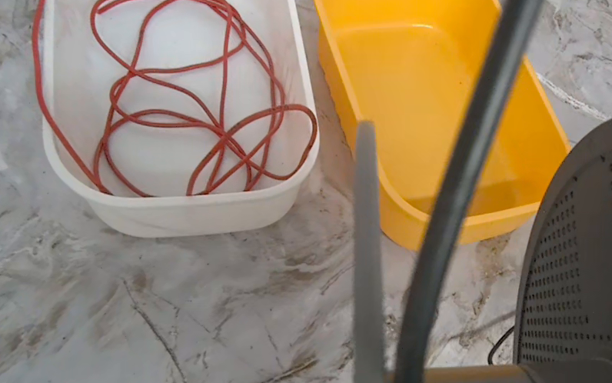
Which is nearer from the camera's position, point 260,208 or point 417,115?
point 260,208

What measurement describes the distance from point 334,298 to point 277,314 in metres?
0.042

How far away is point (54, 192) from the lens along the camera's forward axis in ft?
1.307

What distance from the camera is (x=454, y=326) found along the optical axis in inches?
14.63

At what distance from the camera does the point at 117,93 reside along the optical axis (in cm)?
43.0

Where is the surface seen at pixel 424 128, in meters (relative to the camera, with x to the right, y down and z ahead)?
(0.105, -0.050, 0.459)

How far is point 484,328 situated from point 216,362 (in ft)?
0.646

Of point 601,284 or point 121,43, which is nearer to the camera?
point 601,284

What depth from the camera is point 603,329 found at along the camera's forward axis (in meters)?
0.123

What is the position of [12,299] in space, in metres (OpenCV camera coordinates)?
(-0.180, 0.067, 0.357)

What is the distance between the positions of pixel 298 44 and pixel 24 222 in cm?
21.7

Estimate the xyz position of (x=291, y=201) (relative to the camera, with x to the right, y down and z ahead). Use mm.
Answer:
(-8, 9, 373)

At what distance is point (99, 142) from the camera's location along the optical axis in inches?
16.34

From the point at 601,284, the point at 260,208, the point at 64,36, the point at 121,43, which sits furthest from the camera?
the point at 121,43

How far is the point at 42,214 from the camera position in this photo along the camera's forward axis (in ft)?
1.277

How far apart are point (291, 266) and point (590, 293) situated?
0.270 meters

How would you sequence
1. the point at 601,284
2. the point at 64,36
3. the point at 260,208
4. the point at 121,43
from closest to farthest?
the point at 601,284 → the point at 260,208 → the point at 64,36 → the point at 121,43

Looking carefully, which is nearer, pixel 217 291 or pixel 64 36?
pixel 217 291

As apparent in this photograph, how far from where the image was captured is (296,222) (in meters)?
0.404

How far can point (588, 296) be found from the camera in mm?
132

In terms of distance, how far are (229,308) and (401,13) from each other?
11.94 inches

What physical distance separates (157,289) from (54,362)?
0.234 ft

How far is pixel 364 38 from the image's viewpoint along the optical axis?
50.0cm
